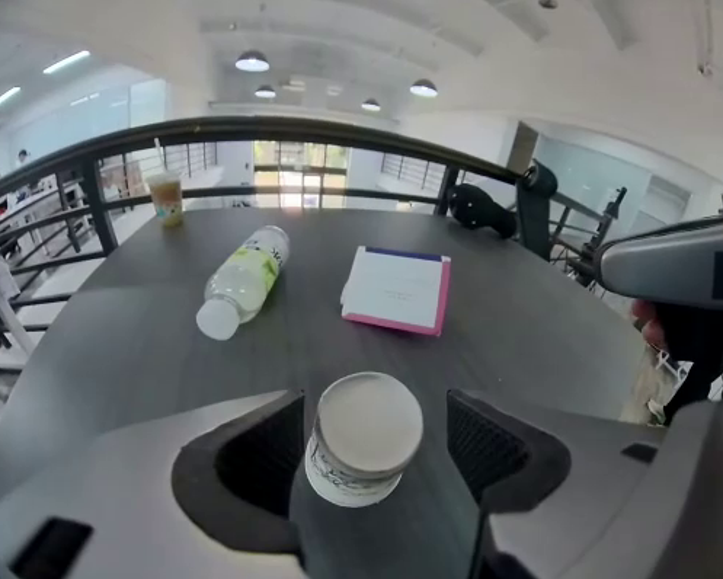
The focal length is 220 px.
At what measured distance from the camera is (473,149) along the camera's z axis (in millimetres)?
3946

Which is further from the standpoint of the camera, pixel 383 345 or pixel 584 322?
pixel 584 322

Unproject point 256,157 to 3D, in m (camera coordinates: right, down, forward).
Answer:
(-3.341, -4.089, 5.990)

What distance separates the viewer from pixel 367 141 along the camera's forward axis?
27.00 inches

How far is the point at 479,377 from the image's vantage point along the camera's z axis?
21.9 centimetres

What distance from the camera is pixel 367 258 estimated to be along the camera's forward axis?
294 millimetres

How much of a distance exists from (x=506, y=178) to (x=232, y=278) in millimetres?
1293

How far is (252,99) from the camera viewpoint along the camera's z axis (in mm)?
4570

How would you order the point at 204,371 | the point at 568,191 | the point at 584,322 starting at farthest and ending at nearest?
the point at 568,191 > the point at 584,322 > the point at 204,371

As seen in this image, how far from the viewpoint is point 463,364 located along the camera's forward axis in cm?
23.4

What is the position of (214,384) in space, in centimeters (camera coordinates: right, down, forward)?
(-13.9, 8.9, 18.0)

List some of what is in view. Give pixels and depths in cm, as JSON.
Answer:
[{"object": "black railing", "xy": [333, 134], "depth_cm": 63.9}]

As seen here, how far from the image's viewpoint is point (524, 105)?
8.485 ft

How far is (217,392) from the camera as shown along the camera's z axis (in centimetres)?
17.5

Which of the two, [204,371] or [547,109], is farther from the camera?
[547,109]

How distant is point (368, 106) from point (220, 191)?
666.6 centimetres

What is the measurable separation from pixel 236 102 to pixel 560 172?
8483 mm

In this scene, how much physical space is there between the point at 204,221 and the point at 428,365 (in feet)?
1.983
